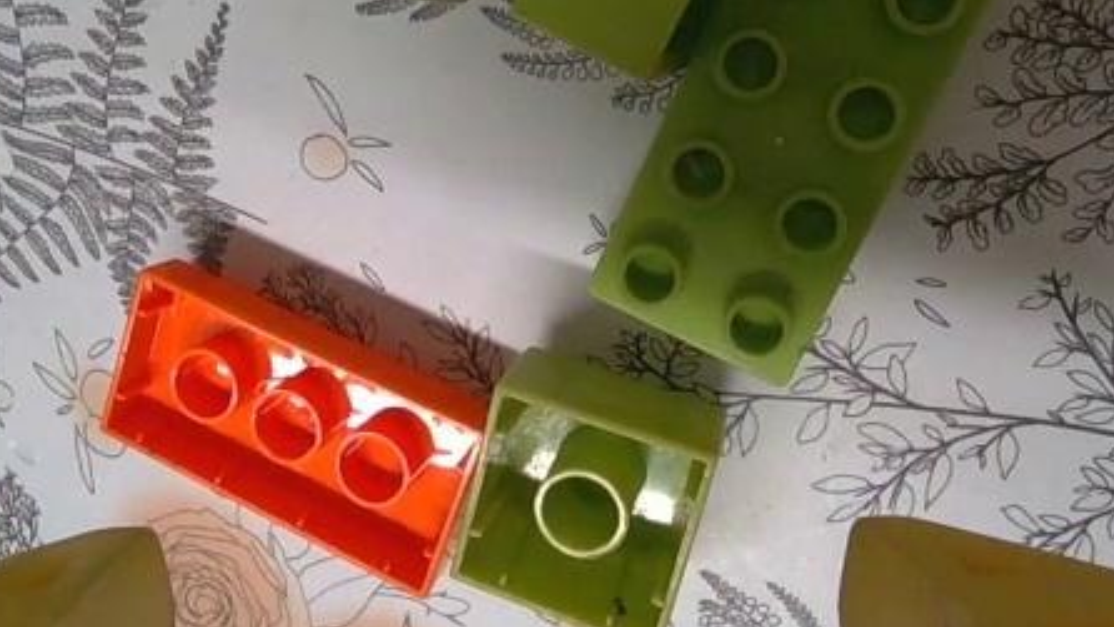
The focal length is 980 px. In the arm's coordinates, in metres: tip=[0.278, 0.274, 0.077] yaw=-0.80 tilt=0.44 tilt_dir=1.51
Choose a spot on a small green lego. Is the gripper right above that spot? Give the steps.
Small green lego: pixel (595, 473)
Where the gripper would land: (598, 419)
Error right in the picture ~ 0.000 m
Error up in the picture ~ -0.007 m
Picture right, in the arm's axes = (cos(yaw), sin(yaw)) = (cos(-0.80), sin(-0.80)) = (0.697, -0.717)
Picture up, in the arm's axes = (-sin(yaw), cos(yaw)) = (0.717, 0.697)
Move = error right * picture right + error up * picture up = 0.000 * (0.697, -0.717) + (-0.007) * (0.717, 0.697) = (-0.005, -0.005) m
Target = tip + move = (0.278, 0.274) + (-0.005, -0.005) = (0.273, 0.269) m
Length of the move = sqrt((-0.005)**2 + (-0.005)**2) = 0.007 m
Lined up (within 0.02 m)? 0.007 < 0.02, so yes
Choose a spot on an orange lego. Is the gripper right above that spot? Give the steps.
Orange lego: pixel (278, 410)
Where the gripper would land: (598, 419)
Error right in the picture ~ -0.058 m
Error up in the picture ~ -0.008 m
Picture right, in the arm's axes = (cos(yaw), sin(yaw)) = (cos(-0.80), sin(-0.80)) = (0.697, -0.717)
Picture up, in the arm's axes = (-sin(yaw), cos(yaw)) = (0.717, 0.697)
Move = error right * picture right + error up * picture up = -0.058 * (0.697, -0.717) + (-0.008) * (0.717, 0.697) = (-0.046, 0.036) m
Target = tip + move = (0.278, 0.274) + (-0.046, 0.036) = (0.232, 0.310) m
Length of the move = sqrt((-0.046)**2 + 0.036**2) = 0.058 m
Lined up (within 0.02 m)? 0.058 >= 0.02, so no
